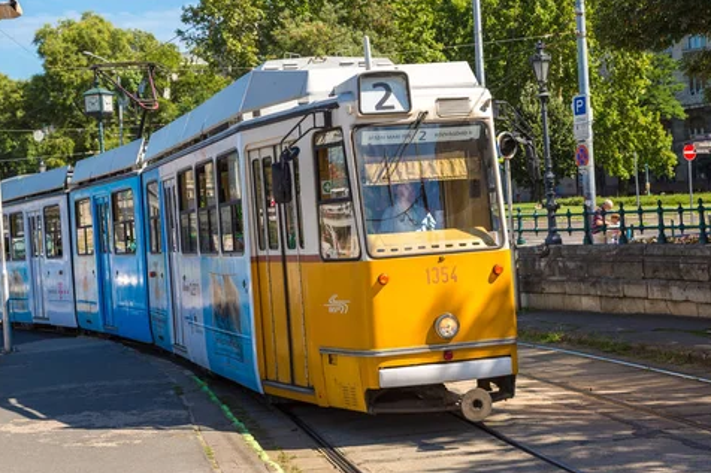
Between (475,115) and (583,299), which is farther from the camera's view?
(583,299)

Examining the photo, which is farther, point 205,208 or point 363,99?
point 205,208

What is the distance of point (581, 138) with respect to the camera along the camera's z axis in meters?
24.3

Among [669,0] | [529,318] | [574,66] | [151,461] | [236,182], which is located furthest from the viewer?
[574,66]

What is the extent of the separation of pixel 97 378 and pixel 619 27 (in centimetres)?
839

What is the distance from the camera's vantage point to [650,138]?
63.0 meters

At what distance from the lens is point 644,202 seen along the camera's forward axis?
171 ft

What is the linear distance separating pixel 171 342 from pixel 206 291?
9.45 feet

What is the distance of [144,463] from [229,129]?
12.1ft

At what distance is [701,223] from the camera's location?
1745 cm

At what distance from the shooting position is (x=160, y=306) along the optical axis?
51.8ft

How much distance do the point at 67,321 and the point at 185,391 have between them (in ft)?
35.7

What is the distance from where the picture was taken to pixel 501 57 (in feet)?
201

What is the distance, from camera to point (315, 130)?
9.70 metres

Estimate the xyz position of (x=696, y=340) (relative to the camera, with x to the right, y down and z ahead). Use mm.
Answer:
(4063, 1244, 14315)

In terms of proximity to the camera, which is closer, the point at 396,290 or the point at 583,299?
the point at 396,290

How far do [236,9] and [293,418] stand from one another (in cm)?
4317

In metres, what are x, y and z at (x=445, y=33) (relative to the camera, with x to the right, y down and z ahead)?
(4.79, -10.76, 63.18)

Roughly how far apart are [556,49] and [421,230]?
51539mm

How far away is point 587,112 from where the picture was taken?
25.0 metres

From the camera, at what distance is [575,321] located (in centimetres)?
1842

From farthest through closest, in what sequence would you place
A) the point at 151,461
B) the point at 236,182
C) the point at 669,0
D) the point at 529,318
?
1. the point at 529,318
2. the point at 669,0
3. the point at 236,182
4. the point at 151,461

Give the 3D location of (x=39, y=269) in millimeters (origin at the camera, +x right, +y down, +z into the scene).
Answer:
(-6287, 655, 23641)
